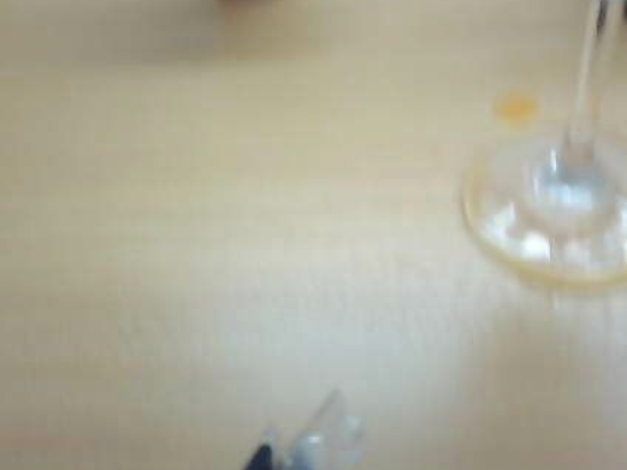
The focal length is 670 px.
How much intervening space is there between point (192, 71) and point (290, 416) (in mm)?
186

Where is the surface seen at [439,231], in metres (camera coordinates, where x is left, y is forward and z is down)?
(-0.046, 0.242, -0.001)

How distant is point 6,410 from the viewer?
223 millimetres

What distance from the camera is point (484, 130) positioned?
10.66 inches

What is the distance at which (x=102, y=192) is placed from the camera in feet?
0.920

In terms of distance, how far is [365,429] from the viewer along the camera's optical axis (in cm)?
20.0

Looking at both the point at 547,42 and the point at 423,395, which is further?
the point at 547,42

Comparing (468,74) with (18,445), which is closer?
(18,445)

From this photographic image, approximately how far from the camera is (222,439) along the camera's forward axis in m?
0.205

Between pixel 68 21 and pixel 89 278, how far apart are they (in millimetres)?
185

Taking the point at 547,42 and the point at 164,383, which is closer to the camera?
the point at 164,383

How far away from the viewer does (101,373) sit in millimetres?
226

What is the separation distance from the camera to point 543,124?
26.9 cm

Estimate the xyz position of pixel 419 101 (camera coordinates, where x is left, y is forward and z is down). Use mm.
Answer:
(-46, 288, -58)

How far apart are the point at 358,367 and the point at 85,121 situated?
0.181m

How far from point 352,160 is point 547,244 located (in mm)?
84

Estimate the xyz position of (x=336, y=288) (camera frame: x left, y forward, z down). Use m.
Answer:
(-0.008, 0.233, 0.019)

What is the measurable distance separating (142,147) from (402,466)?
177mm

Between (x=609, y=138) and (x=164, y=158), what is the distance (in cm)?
18.2

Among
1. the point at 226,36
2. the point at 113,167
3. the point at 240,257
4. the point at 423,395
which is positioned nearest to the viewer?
the point at 423,395

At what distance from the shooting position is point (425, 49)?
310mm

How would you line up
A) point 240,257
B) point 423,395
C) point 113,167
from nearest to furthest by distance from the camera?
1. point 423,395
2. point 240,257
3. point 113,167

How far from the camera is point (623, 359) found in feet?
0.659
